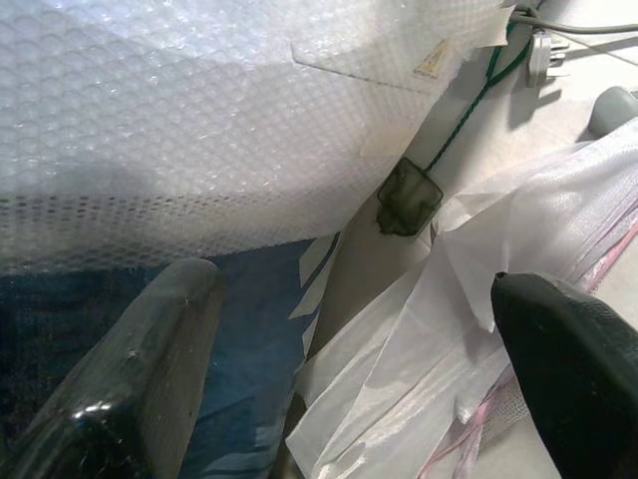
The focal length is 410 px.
[request] Using depth, how far is the spot at 280,24 from the spot at 412,44 in inches? Reply in plain English.
[reply] distance from the spot at 280,24 to the spot at 412,44 is roughly 4.8 inches
[request] What's the as-the-crow-flies distance from the spot at 125,99 to the spot at 603,168 in inches? Reply in plain English.
[reply] The actual distance between the spot at 125,99 and the spot at 603,168 is close to 15.1 inches.
[request] Find the depth of the spot at 20,362. (Unit: inches) Reply in plain English.
[reply] The distance between the lens and the spot at 20,362 is 11.2 inches.
[request] What's the camera's distance to the spot at 125,99 in inches? Reply in plain English.
[reply] From the lens, the spot at 125,99 is about 7.9 inches away.
[request] Quick one: depth of the spot at 412,44 in inches? Reply in plain English.
[reply] From the lens, the spot at 412,44 is about 12.0 inches away.
[request] What is the distance between the spot at 20,362 and the spot at 200,390, measured point to point in inches? Reply in plain English.
[reply] distance from the spot at 20,362 to the spot at 200,390 is roughly 11.0 inches
